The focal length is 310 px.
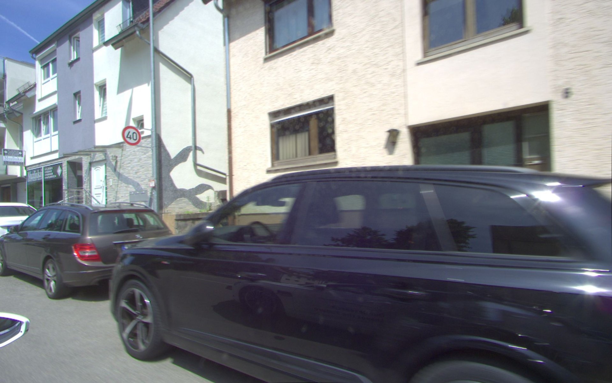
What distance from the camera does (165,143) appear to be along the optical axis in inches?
422

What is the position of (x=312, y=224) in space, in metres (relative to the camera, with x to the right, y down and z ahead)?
(0.04, 0.18, 2.20)

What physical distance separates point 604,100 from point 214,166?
1128 centimetres

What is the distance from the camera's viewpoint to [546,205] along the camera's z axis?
1502mm

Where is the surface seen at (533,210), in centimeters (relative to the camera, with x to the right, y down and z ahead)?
(110, 6, 151)

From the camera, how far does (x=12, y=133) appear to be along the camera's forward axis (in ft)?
62.6

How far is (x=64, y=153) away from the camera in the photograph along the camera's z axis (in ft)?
47.1

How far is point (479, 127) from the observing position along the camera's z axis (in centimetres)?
517

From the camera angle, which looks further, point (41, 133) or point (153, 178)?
point (41, 133)

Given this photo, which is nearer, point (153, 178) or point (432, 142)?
point (432, 142)

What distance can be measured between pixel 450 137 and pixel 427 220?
4.51 m

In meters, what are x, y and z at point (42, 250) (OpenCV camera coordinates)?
(-4.24, 0.82, 5.03)

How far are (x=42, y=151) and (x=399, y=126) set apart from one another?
60.5 feet

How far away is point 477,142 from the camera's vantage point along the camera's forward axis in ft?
17.1

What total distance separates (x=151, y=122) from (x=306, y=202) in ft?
33.7

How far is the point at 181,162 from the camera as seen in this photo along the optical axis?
1120cm

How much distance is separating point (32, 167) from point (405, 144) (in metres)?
19.5

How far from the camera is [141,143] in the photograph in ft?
32.6

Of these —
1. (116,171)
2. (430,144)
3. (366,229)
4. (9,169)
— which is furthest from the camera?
(9,169)

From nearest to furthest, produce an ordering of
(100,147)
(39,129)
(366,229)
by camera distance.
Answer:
(366,229) < (100,147) < (39,129)

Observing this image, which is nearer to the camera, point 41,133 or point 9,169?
point 41,133

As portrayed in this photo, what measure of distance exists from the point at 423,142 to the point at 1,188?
92.5 feet

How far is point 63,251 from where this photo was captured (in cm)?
467
